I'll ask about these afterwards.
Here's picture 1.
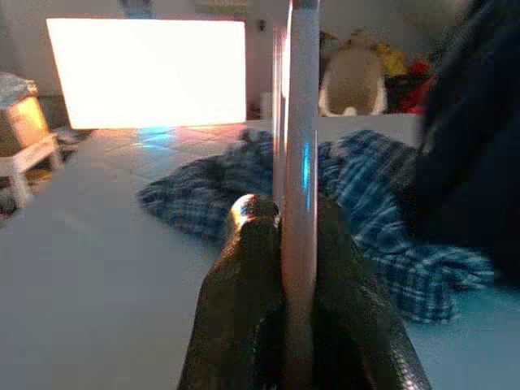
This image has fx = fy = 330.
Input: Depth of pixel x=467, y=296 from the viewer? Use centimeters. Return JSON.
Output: {"result_cm": 23.1}
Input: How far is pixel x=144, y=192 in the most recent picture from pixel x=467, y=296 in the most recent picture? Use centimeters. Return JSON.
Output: {"result_cm": 31.9}
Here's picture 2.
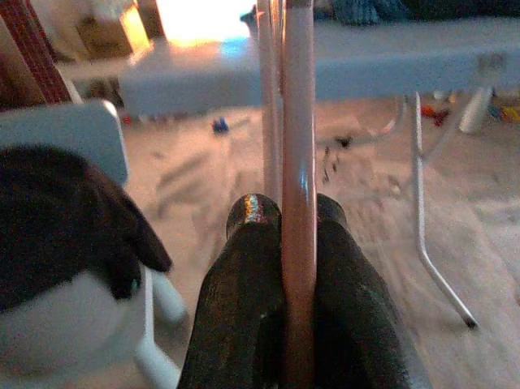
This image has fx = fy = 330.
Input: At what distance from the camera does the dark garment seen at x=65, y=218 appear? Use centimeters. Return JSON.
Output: {"result_cm": 43.9}
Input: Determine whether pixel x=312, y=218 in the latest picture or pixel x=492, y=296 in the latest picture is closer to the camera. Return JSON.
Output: {"result": "pixel x=312, y=218 in the latest picture"}
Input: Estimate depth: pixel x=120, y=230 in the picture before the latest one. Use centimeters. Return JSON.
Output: {"result_cm": 30.4}
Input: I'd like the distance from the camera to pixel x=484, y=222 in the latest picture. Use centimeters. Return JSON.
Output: {"result_cm": 116.2}
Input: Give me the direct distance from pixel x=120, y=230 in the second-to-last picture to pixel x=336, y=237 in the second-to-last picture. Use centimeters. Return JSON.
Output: {"result_cm": 27.7}
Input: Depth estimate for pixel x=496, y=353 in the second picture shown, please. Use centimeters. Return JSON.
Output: {"result_cm": 80.4}
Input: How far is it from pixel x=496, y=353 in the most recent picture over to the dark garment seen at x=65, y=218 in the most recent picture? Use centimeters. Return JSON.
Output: {"result_cm": 97.9}
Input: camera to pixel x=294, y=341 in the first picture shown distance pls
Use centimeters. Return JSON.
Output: {"result_cm": 6.1}
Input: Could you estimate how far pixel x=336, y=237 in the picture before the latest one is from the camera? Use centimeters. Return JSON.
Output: {"result_cm": 6.9}
